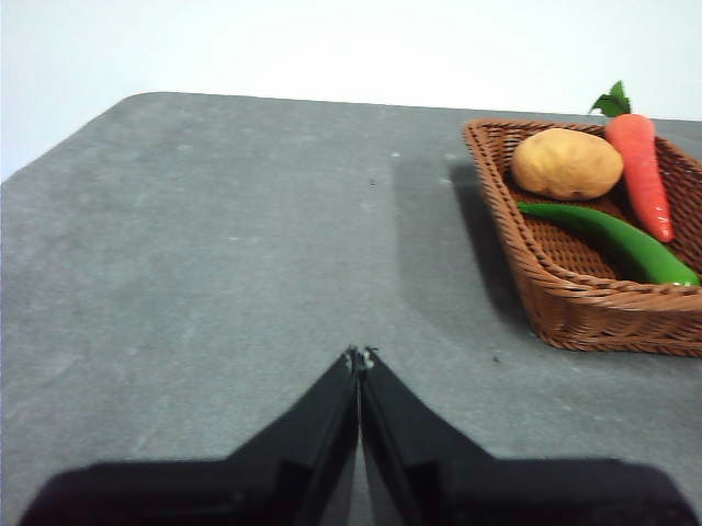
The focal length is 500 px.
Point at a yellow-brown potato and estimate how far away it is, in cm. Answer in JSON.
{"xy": [567, 163], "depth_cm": 43.0}
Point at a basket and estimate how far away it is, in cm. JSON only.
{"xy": [581, 301], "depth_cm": 25.5}
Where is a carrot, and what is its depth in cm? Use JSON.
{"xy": [642, 176], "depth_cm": 42.7}
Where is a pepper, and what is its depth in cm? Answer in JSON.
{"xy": [614, 240], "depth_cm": 35.8}
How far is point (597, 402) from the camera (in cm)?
27.6
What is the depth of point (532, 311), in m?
0.309
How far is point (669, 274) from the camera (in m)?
0.309
